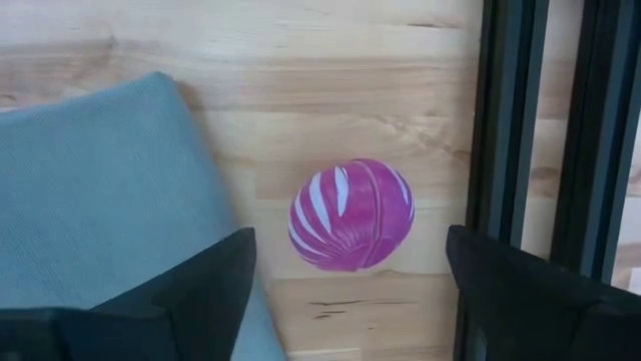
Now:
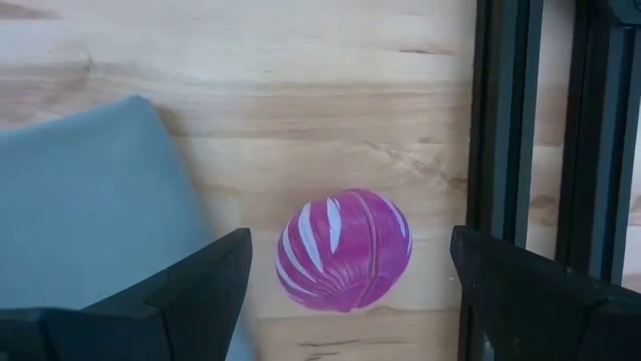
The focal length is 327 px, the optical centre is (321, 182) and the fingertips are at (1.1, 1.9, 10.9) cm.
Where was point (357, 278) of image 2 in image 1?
[362, 240]
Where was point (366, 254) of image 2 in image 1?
[371, 218]
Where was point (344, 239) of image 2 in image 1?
[352, 206]
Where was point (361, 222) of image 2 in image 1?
[367, 190]
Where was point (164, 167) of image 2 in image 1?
[185, 139]
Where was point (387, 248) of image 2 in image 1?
[391, 214]
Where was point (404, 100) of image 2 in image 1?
[411, 75]
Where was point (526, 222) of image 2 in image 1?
[525, 198]
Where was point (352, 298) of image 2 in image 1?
[358, 258]
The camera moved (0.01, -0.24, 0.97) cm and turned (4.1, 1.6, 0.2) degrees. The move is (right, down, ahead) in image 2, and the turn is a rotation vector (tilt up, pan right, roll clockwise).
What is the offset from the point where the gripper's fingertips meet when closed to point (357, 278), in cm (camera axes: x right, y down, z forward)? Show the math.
Same point in image 1: (362, 240)
Lens distortion: small
Corrected for the turn = (362, 240) rotated by (-4.1, -1.6, -0.2) degrees = (354, 264)
Parallax in y = 264 - 278 = -14 px
Pixels from centre = 264 - 182 = 82 px
Depth = (focal length * move down - pixels from centre * move ahead) / parallax = (327 * (-0.24) - 82 * 0.97) / (-14) = (-78.48 - 79.54) / (-14) = -158.02 / (-14) = 11.3 cm
Right of the camera = (x - centre x) * depth / focal length = (357 - 321) * 11.3 / 327 = 1.2 cm
Down from the camera = (y - centre y) * depth / focal length = (278 - 182) * 11.3 / 327 = 3.3 cm
From the fingertips = (right, down, depth) - fingertips = (1.2, 3.3, 11.3) - (1.1, 1.9, 10.9) = (0.1, 1.4, 0.4) cm
Between the fingers? maybe
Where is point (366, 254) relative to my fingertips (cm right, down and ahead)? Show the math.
Same point in image 1: (371, 218)
Lens distortion: small
Corrected for the turn = (371, 218) rotated by (-4.1, -1.6, -0.2) degrees = (362, 242)
Parallax in y = 242 - 254 = -12 px
Pixels from centre = 242 - 182 = 60 px
Depth = (focal length * move down - pixels from centre * move ahead) / parallax = (327 * (-0.24) - 60 * 0.97) / (-12) = (-78.48 - 58.2) / (-12) = -136.68 / (-12) = 11.4 cm
Right of the camera = (x - centre x) * depth / focal length = (366 - 321) * 11.4 / 327 = 1.6 cm
Down from the camera = (y - centre y) * depth / focal length = (254 - 182) * 11.4 / 327 = 2.5 cm
From the fingertips = (right, down, depth) - fingertips = (1.6, 2.5, 11.4) - (1.1, 1.9, 10.9) = (0.5, 0.6, 0.5) cm
Between the fingers? yes
